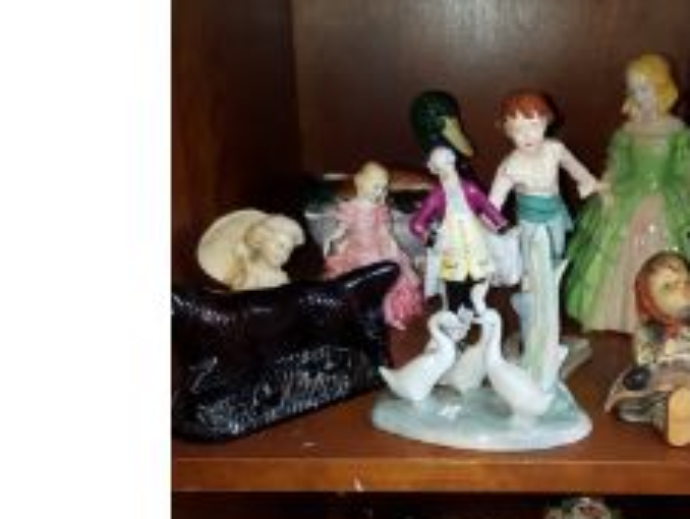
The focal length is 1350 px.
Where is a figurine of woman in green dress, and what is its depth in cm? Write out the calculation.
Position in the image: (636, 203)
Edge pixels: (599, 328), (667, 62)
Size in the image = √((667 - 599)² + (328 - 62)²) = 275 px
True size ≈ 20.5 cm
Distance from the camera = focal length × true size / size in the image = 1350 × 20.5 / 275 = 100.6 cm
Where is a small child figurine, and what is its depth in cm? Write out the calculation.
Position in the image: (673, 361)
Edge pixels: (654, 254), (688, 444)
Size in the image = √((688 - 654)² + (444 - 254)²) = 193 px
True size ≈ 12.3 cm
Distance from the camera = focal length × true size / size in the image = 1350 × 12.3 / 193 = 86.0 cm
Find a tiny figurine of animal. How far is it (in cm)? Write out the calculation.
Position in the image: (276, 349)
Edge pixels: (175, 389), (380, 312)
Size in the image = √((380 - 175)² + (389 - 312)²) = 219 px
True size ≈ 14.0 cm
Distance from the camera = focal length × true size / size in the image = 1350 × 14.0 / 219 = 86.3 cm
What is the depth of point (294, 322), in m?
0.87
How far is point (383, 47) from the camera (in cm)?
121.2
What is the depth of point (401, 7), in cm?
119.9
